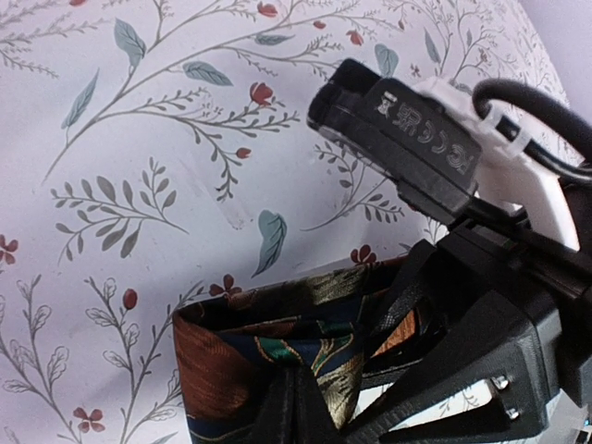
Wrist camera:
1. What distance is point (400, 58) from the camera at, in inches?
About 7.1 in.
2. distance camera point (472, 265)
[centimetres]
About 9.7 cm.
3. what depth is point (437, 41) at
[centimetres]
About 20.3 cm.
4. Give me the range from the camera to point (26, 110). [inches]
About 3.6 in.
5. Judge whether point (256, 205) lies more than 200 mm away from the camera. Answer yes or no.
No.
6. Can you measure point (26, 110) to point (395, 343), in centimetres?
About 19.3 cm.
